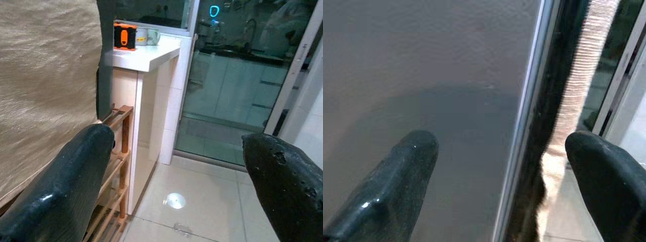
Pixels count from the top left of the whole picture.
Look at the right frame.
Query: How far apart are point 420,190 and the grey door at 424,76 in real space, point to point?
[A] 8.4 cm
[B] 4.7 cm
[C] 15.1 cm
Result: [A] 8.4 cm
Query: is the camera less than 200 cm away from point 632,93
[A] Yes
[B] No
Result: [A] Yes
Query: Does point 410,197 lie farther from the camera than the grey door at 424,76?
[A] Yes
[B] No
Result: [B] No
Query: Compute the depth of point 411,81 in camera coordinates.
[A] 8.5 cm
[B] 22.8 cm
[C] 13.9 cm
[D] 5.2 cm
Result: [C] 13.9 cm
